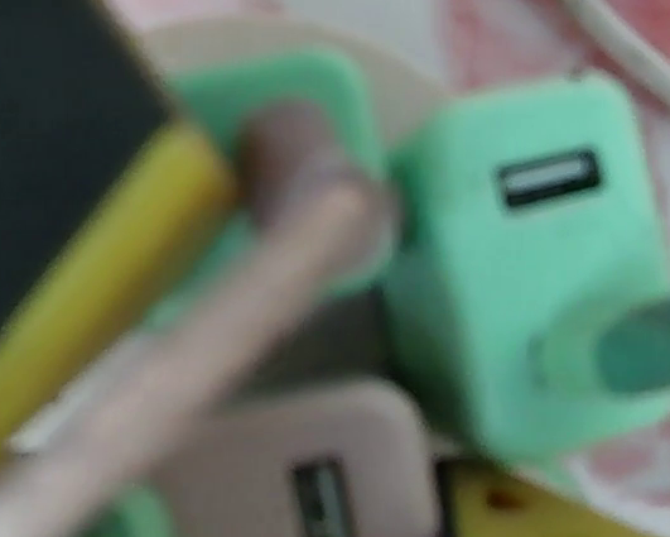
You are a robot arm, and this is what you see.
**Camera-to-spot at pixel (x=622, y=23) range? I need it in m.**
Roughly 0.161 metres from the viewpoint.

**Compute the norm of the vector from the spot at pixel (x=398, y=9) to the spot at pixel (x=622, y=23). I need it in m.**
Somewhere around 0.047 metres.

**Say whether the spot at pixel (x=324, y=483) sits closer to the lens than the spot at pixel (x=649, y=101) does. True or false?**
true

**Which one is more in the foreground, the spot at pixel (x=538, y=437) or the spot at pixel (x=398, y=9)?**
The spot at pixel (x=538, y=437) sits closer.

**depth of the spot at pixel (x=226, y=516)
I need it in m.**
It's roughly 0.079 metres from the lens.

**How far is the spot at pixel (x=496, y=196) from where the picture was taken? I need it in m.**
Maybe 0.086 metres.

